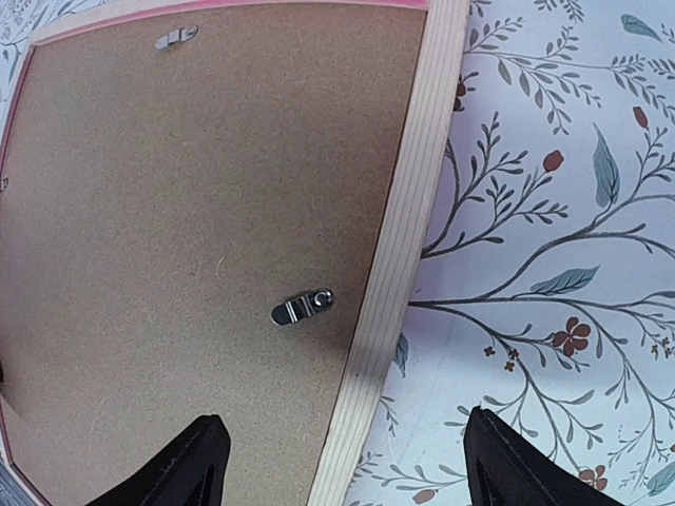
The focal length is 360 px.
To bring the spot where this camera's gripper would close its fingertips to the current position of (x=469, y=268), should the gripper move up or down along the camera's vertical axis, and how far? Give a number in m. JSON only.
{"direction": "up", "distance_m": 0.046}

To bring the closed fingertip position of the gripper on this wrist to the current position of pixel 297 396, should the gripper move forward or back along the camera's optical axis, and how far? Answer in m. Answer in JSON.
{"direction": "forward", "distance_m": 0.040}

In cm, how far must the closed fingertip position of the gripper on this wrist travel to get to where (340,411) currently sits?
3.5

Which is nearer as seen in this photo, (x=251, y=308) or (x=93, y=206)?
(x=251, y=308)

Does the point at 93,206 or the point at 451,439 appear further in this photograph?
the point at 93,206

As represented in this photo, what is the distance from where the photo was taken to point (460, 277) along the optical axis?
0.13 meters

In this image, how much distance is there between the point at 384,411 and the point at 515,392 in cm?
5.4

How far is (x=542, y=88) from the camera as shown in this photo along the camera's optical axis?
0.12m

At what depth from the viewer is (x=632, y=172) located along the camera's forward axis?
0.11m

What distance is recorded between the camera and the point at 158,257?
5.85 inches

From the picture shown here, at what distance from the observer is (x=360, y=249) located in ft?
0.41

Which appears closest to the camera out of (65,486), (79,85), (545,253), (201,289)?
(545,253)

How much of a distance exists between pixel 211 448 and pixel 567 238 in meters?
0.14

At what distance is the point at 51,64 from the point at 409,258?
0.920 feet

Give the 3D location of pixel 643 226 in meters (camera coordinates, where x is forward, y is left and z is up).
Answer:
(0.108, -0.122, 0.010)

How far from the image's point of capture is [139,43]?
0.15 m

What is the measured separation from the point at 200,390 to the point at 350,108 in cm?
13.5

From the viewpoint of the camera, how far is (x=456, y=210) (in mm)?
128

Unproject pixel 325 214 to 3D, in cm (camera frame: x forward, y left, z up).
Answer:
(13.0, 0.5, 1.3)

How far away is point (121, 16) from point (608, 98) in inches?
10.00

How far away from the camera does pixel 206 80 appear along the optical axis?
0.470ft

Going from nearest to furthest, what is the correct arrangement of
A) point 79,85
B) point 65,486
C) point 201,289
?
point 201,289 → point 79,85 → point 65,486

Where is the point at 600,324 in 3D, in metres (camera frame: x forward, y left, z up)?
(0.114, -0.103, -0.029)

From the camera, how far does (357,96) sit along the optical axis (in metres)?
0.13

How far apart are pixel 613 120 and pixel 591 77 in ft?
0.07

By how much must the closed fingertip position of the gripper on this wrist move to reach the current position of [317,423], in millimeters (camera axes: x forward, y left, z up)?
(38, 10, -16)
